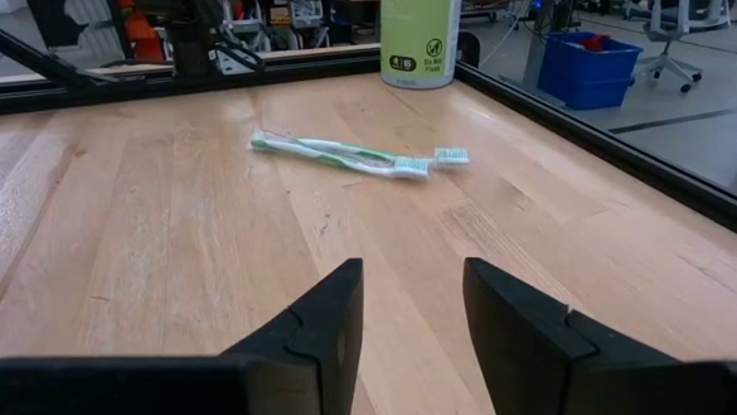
point 163,72 / point 577,343 distance (m) = 0.626
deeper of point 577,343 and point 163,72 = point 163,72
point 239,175 depth (m) = 0.371
farther from camera (point 643,4 vs point 396,49) = point 643,4
